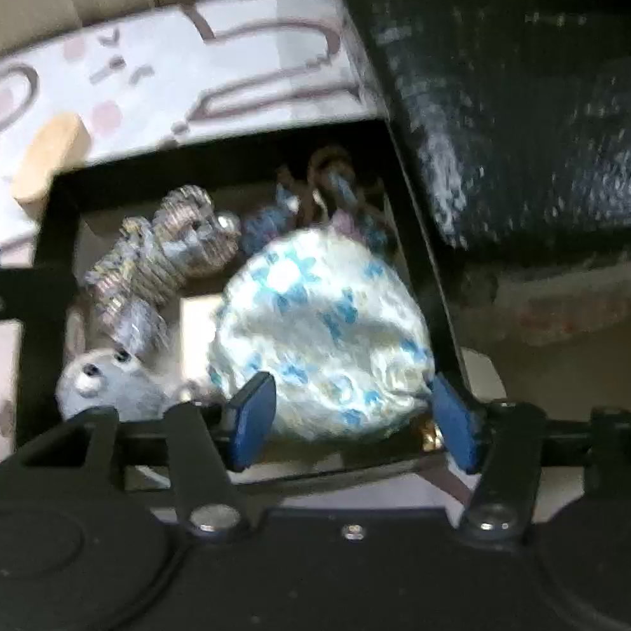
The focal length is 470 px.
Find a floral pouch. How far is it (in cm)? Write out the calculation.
Position in the image: (322, 313)
Opposite edges: (208, 353), (424, 319)
Apparent span = sqrt((424 - 208)^2 + (353 - 319)^2) = 219 px
Real span ≈ 9.1 cm
Depth = focal length * real span / apparent span = 470 * 9.1 / 219 = 19.5 cm
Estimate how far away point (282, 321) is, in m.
0.191
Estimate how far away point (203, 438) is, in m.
0.079
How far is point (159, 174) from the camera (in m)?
0.253
